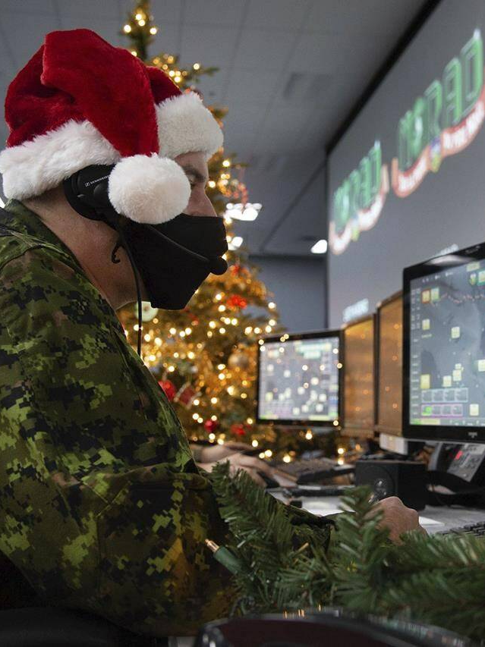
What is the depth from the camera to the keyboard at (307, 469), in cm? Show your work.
Opposite edges: (274, 473), (354, 468)
Actual size across the line of sight ≈ 22.8 cm
Apparent size = √((354 − 274)² + (473 − 468)²) = 80 px
Focal length ≈ 730 px
Depth = focal length × actual size / apparent size = 730 × 22.8 / 80 = 208.1 cm
